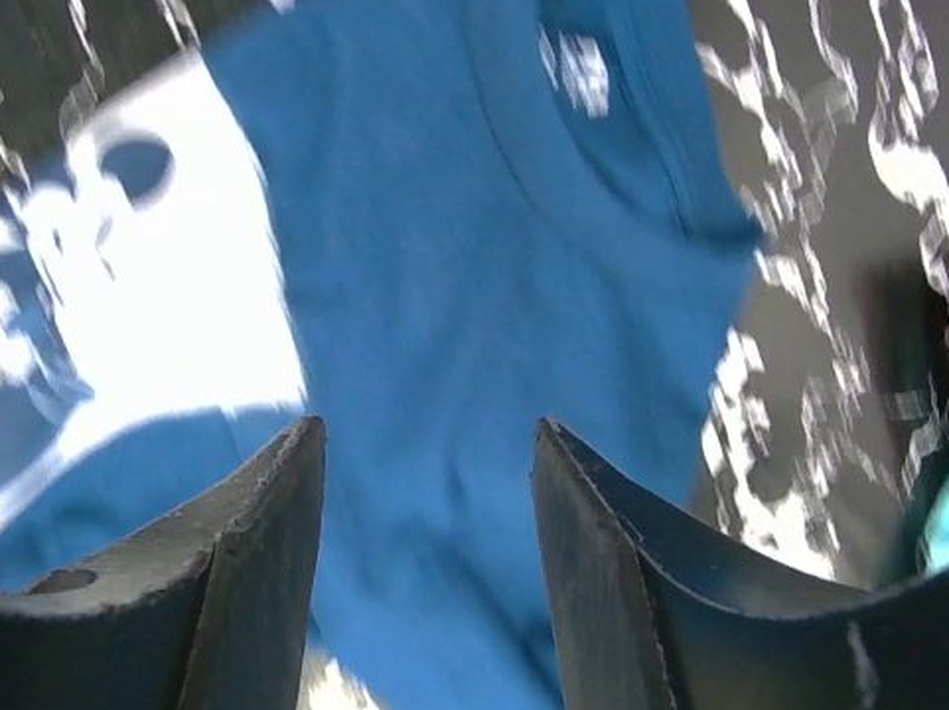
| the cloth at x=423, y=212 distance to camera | 258 mm |
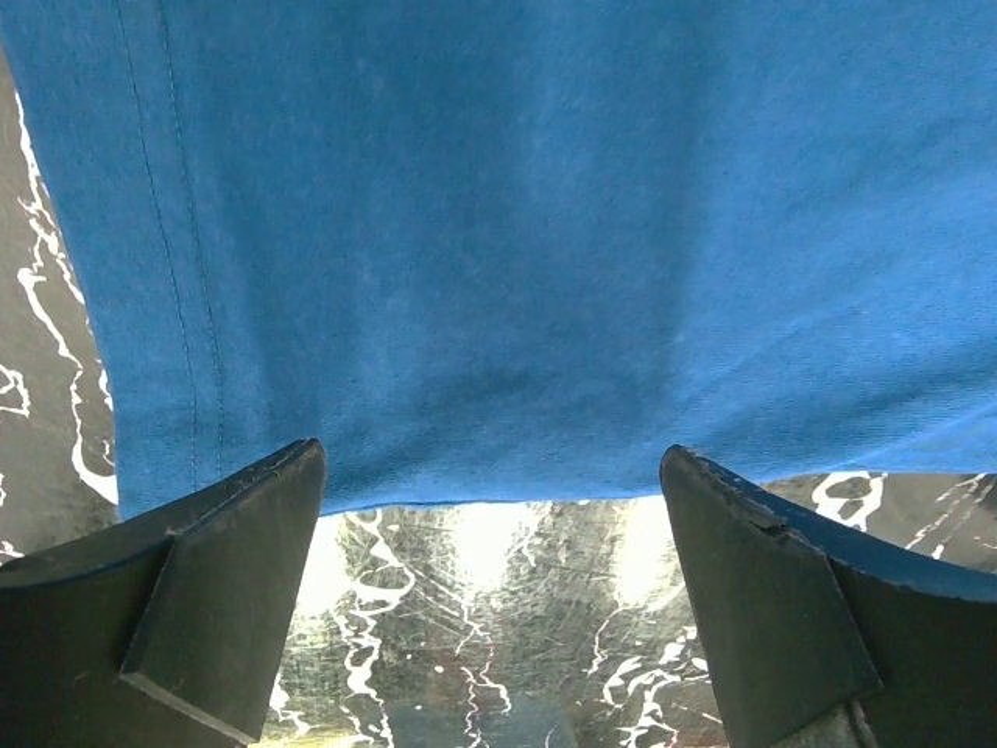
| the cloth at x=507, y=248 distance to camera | 127 mm |
